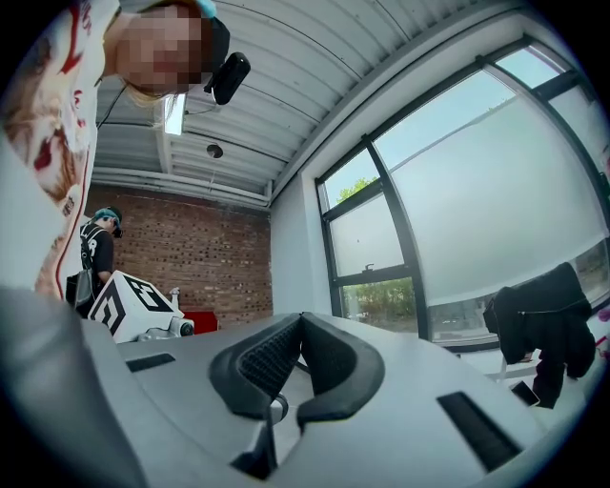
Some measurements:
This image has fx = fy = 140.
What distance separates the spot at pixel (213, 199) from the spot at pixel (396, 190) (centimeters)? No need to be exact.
255 centimeters
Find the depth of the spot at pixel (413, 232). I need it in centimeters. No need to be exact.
107 centimeters
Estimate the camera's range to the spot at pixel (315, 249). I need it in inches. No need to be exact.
66 inches
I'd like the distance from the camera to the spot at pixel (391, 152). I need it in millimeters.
1270 millimeters
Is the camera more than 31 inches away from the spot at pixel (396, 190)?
Yep
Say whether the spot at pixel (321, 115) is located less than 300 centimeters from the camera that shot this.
Yep
